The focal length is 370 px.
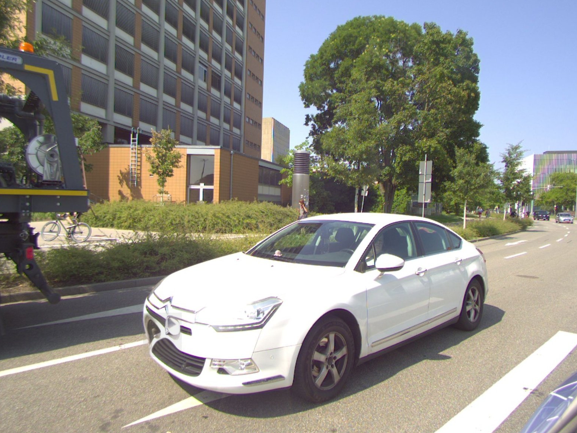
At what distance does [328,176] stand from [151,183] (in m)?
16.4

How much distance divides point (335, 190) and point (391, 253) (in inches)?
1660

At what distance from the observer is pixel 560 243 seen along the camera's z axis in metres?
18.7

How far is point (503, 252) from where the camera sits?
14.6m

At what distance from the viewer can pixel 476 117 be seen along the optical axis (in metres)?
32.3

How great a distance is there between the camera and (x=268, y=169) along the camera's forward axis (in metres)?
32.9

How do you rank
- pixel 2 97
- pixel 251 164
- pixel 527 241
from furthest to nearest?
pixel 251 164, pixel 527 241, pixel 2 97

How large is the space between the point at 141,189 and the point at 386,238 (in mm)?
24931

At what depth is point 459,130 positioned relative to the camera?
105 feet

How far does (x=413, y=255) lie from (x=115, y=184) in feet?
86.8

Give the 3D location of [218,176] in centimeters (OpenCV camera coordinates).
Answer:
(-476, -260, 2490)

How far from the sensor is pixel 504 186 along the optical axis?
31.4 meters

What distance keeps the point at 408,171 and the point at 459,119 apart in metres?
5.60

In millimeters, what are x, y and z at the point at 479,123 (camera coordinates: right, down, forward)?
(15639, -7300, 31232)

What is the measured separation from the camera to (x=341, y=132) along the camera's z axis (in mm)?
13325

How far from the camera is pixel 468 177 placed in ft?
70.5

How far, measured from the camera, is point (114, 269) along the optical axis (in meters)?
7.09

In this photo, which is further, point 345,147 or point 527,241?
point 527,241

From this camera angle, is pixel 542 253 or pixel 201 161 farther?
pixel 201 161

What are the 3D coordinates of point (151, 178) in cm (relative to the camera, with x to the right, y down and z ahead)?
(-981, -262, 2584)

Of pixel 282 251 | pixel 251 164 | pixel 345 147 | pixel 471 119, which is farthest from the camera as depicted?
pixel 471 119

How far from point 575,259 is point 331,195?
3307 cm

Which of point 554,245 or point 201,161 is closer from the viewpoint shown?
point 554,245
